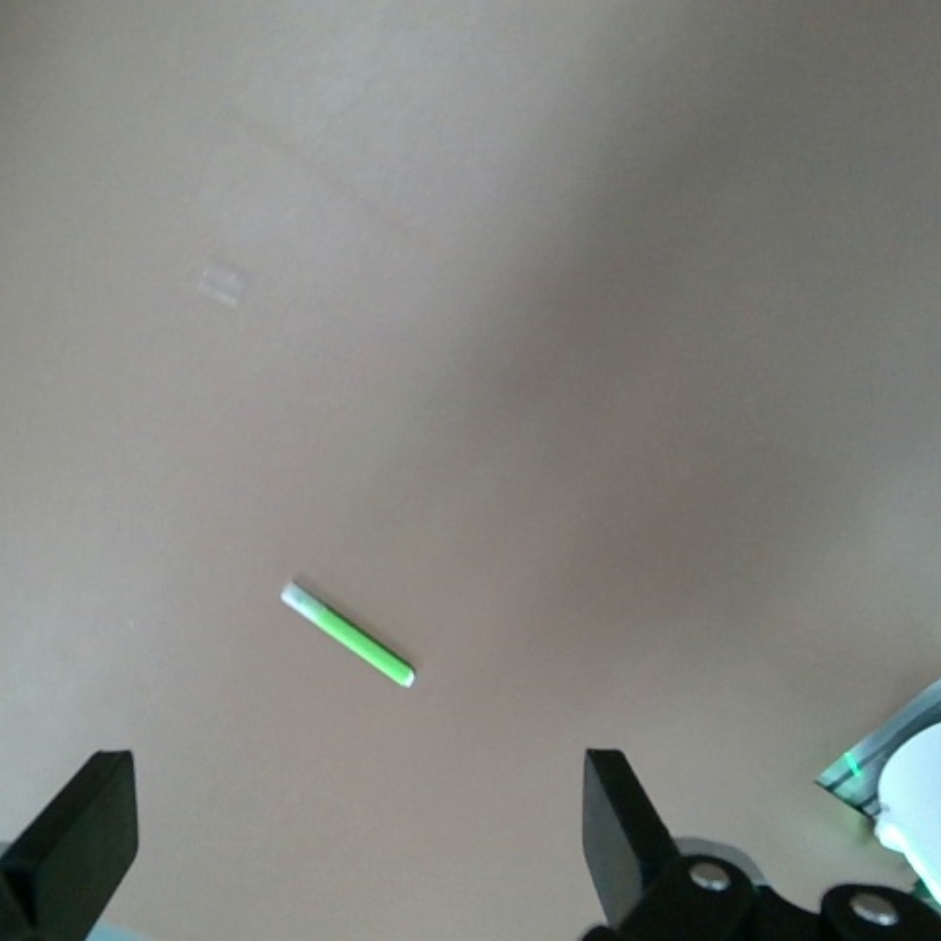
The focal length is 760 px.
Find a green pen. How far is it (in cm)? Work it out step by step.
Pixel: (318, 612)
Edges: (284, 589), (413, 681)
Apparent size = √((413 − 284)² + (681 − 589)²) = 158 px
Physical size ≈ 13.4 cm
Distance from the camera = focal length × physical size / apparent size = 760 × 13.4 / 158 = 64.5 cm
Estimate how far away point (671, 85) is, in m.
0.45
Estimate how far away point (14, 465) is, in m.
0.58
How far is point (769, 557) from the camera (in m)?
0.57
